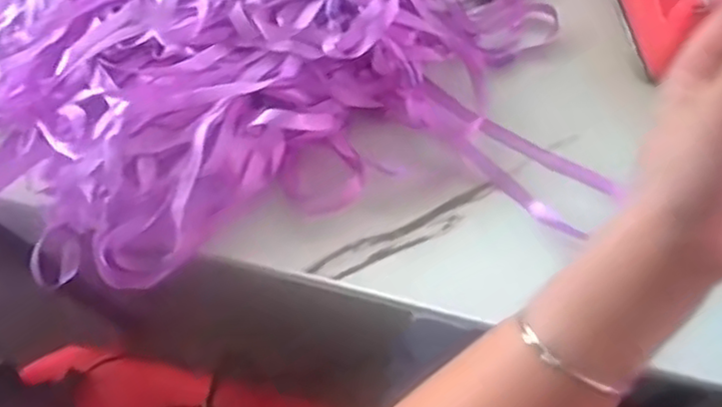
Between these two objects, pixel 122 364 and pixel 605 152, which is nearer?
pixel 605 152

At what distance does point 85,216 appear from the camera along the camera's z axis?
1.423 feet

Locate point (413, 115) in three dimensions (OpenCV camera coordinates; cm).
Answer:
(3.5, -5.7, 42.9)

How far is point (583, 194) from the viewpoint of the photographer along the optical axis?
0.41 m

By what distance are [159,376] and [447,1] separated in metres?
0.42

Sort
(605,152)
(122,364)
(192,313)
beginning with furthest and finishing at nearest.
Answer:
(192,313), (122,364), (605,152)

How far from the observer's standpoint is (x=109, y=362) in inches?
26.05

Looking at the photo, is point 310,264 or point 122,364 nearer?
point 310,264

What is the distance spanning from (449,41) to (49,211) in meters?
0.28

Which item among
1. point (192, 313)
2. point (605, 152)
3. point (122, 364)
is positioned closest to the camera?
point (605, 152)

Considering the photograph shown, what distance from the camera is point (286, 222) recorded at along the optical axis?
0.43m

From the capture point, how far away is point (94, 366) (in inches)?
25.95

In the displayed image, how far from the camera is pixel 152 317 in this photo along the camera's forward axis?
44.04 inches

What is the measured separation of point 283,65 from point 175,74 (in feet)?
0.22

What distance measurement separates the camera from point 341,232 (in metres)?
0.42

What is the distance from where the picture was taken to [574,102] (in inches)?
16.80

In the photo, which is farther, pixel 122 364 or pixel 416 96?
pixel 122 364

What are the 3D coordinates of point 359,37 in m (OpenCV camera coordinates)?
(0.001, -0.103, 0.407)

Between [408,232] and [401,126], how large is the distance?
69mm

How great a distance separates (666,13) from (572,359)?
250 millimetres

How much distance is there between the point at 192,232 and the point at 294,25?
14.2 cm

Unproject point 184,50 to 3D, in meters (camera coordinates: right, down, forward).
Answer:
(-0.108, -0.098, 0.432)

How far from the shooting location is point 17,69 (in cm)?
46.2
